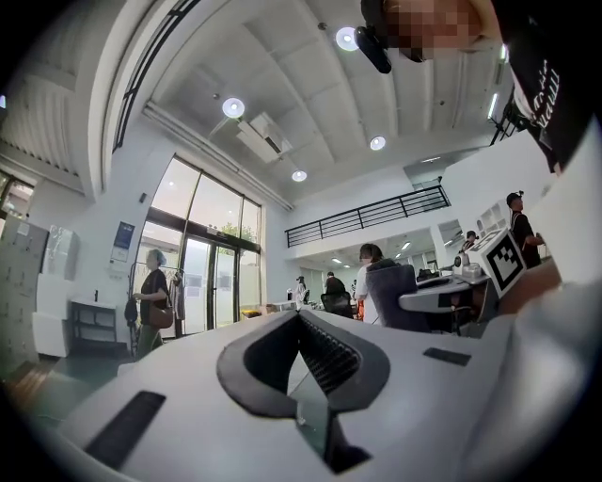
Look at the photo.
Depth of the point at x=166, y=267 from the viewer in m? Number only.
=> 2.07
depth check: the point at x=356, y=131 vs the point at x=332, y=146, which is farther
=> point at x=332, y=146
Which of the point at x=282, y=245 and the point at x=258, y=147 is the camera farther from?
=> point at x=282, y=245
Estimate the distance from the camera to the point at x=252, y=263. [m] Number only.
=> 4.33
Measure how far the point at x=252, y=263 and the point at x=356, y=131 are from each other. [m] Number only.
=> 5.54
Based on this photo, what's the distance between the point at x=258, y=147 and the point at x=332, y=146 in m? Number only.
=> 2.62
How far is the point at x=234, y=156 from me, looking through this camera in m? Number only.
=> 3.91
